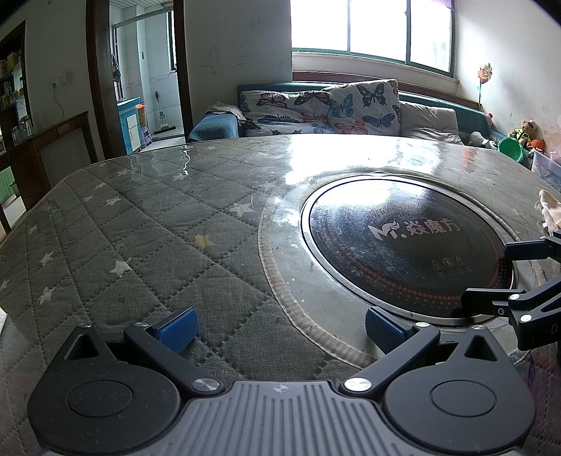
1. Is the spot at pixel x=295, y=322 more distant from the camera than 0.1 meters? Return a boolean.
true
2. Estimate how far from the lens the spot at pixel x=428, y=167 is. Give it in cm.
38.1 centimeters
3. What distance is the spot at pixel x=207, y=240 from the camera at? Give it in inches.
8.9 inches
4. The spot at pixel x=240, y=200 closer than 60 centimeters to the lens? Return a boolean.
true
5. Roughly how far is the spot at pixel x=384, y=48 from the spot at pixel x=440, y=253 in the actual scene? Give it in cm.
299.1 centimeters
